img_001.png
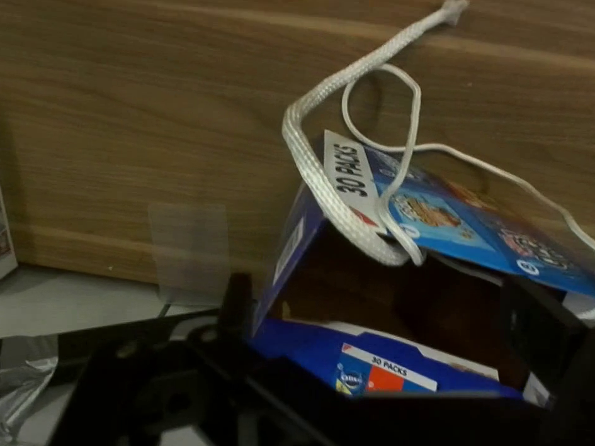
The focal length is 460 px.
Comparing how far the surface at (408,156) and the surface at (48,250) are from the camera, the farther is the surface at (48,250).
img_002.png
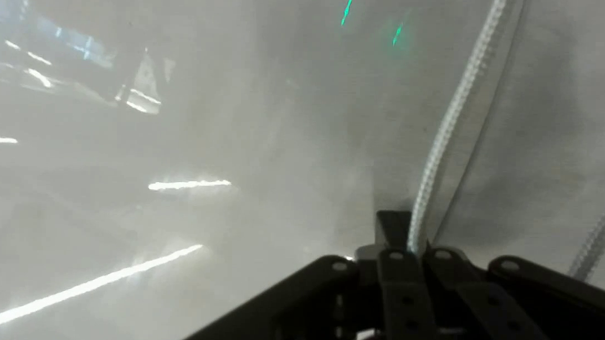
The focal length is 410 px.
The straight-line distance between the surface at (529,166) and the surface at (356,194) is 7 centimetres.
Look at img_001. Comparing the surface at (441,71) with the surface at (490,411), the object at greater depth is the surface at (441,71).
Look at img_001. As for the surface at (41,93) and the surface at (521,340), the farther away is the surface at (41,93).
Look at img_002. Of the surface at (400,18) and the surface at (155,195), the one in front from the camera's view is the surface at (400,18).
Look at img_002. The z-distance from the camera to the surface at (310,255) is 19 centimetres.
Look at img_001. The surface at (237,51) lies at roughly 46 centimetres from the camera.
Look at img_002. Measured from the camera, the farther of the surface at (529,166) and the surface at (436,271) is the surface at (529,166).
